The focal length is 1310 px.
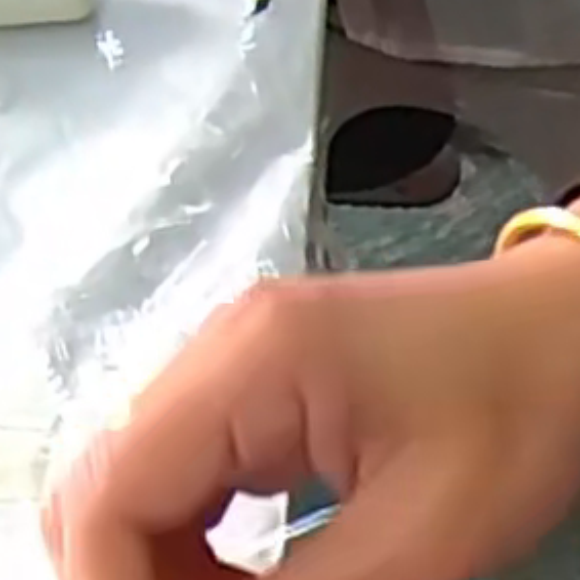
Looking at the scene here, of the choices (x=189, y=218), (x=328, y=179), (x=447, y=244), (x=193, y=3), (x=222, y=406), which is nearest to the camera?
(x=222, y=406)

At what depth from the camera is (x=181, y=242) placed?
1.469ft

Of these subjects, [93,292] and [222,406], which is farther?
[93,292]

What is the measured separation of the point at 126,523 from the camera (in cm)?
24.4

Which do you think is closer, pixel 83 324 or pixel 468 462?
pixel 468 462

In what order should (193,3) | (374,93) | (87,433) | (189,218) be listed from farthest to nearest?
(374,93), (193,3), (189,218), (87,433)

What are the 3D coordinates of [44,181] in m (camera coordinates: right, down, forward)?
(-0.089, -0.039, 0.469)

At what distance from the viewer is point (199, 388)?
9.63 inches

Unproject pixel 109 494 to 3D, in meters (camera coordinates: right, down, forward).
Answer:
(-0.033, 0.038, 0.243)

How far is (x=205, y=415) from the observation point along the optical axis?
244 mm

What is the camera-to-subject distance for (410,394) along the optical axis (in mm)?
249

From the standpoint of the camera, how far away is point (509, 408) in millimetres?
251

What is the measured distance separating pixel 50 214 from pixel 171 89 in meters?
0.07

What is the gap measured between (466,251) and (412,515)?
3.828 feet

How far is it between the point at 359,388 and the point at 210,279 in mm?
198

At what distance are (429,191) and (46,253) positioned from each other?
80.1 centimetres

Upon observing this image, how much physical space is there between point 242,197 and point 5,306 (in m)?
0.09

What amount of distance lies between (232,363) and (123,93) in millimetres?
273

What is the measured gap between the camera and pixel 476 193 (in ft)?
4.62

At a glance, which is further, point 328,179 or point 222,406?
point 328,179

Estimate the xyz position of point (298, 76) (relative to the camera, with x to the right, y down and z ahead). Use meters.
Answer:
(0.003, -0.082, 0.500)

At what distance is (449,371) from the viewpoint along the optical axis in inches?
9.88

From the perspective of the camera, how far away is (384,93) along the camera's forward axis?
0.97 meters
